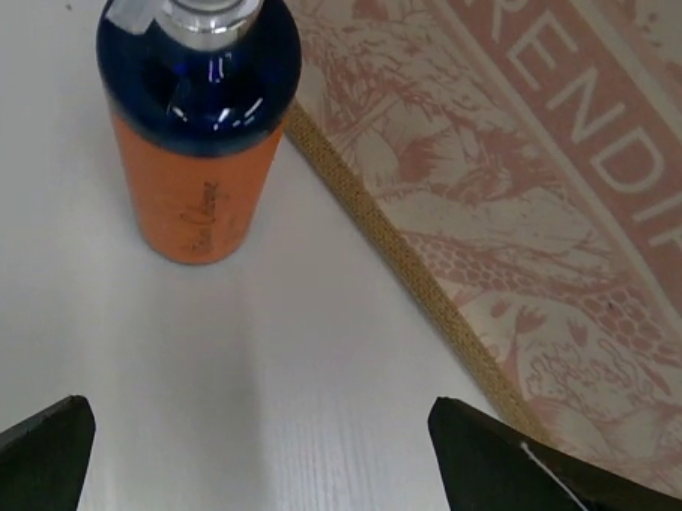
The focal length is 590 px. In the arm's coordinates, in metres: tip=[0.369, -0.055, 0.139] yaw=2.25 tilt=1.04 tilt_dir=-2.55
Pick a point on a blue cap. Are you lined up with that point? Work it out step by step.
Blue cap: at (197, 142)
Going straight down, the gripper lands at: (226, 426)
Offset right in the image ≈ -0.020 m
Offset up in the image ≈ 0.073 m
Image right, in the arm's axes = (cos(yaw), sin(yaw)) = (cos(2.25), sin(2.25)) = (-0.628, 0.778)
Image up, in the arm's axes = (-sin(yaw), cos(yaw)) = (-0.778, -0.628)
Move = offset right * image right + offset up * image up = -0.020 * (-0.628, 0.778) + 0.073 * (-0.778, -0.628) = (-0.044, -0.061) m
Goal = tip + move = (0.369, -0.055) + (-0.044, -0.061) = (0.325, -0.116) m
Distance to move = sqrt((-0.044)^2 + (-0.061)^2) = 0.075 m
Lined up (within 0.02 m)? 0.075 >= 0.02, so no
